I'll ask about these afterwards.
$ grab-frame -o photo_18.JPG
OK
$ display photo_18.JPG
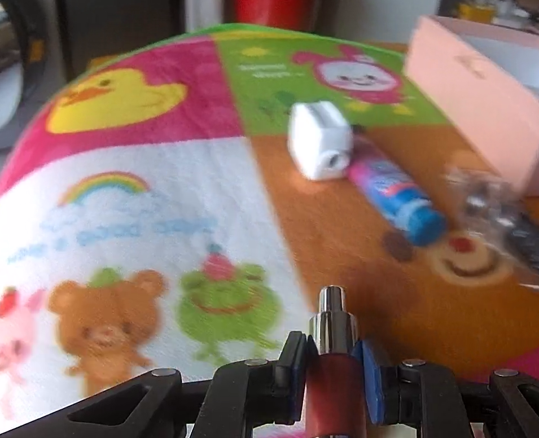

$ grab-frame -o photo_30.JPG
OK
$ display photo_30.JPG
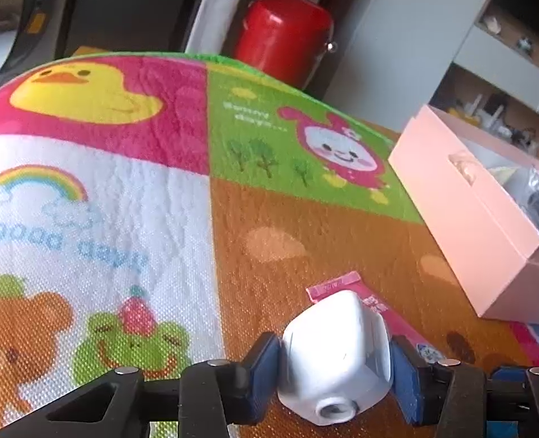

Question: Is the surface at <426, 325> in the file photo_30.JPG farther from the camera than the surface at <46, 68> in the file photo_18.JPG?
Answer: no

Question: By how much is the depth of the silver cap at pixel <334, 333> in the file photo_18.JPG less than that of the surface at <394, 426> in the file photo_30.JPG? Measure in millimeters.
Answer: 23 mm

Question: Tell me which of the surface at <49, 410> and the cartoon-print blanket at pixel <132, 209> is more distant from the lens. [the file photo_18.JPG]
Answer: the cartoon-print blanket at pixel <132, 209>

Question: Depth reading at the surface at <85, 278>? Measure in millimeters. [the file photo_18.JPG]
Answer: about 187 mm

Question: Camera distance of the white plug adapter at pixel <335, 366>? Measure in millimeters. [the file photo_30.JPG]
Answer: about 113 mm

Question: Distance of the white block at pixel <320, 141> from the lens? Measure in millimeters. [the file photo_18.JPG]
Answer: about 229 mm

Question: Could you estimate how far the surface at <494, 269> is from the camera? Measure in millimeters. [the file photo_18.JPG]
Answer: about 204 mm

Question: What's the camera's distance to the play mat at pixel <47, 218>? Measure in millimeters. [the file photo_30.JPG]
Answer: about 176 mm

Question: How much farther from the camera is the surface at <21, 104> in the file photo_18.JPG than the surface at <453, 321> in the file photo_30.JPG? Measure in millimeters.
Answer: 829 mm

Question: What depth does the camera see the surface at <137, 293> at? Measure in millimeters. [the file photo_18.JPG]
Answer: about 183 mm

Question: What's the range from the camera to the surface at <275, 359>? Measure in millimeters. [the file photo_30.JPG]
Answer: about 123 mm

